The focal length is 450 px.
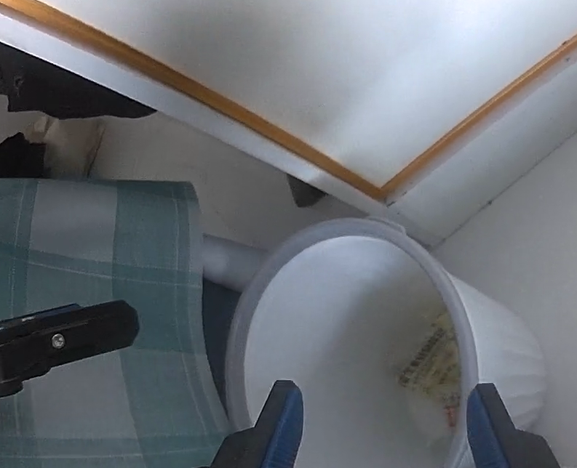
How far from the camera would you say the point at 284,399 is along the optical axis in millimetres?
104

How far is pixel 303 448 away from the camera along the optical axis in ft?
1.059

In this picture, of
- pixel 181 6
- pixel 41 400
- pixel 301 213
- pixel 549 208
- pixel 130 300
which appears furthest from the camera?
pixel 301 213

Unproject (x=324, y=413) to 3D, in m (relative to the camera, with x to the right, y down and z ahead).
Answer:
(0.028, 0.154, 0.364)

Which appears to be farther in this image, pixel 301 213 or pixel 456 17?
pixel 301 213

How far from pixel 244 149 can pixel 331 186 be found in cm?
8.8

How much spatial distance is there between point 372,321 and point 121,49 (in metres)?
0.304

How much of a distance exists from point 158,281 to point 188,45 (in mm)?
208

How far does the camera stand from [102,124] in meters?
1.688

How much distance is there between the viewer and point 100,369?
0.979 ft

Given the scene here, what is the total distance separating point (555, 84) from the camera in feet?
1.071

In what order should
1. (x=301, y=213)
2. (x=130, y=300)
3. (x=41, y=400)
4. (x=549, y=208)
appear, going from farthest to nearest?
(x=301, y=213) → (x=549, y=208) → (x=130, y=300) → (x=41, y=400)

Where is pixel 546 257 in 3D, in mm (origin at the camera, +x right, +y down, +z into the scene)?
(256, 20, 396)

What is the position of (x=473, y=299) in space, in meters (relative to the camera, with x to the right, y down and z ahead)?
(0.104, 0.037, 0.238)

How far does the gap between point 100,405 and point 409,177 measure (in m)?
0.312

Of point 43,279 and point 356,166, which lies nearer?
point 43,279

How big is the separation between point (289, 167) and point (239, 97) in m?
0.076

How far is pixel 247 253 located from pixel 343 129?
0.167 meters

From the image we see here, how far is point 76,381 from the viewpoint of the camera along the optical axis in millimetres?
277

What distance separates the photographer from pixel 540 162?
42.3 cm

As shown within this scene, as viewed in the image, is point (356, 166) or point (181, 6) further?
point (356, 166)

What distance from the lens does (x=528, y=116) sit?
353 millimetres

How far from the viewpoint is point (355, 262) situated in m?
0.332
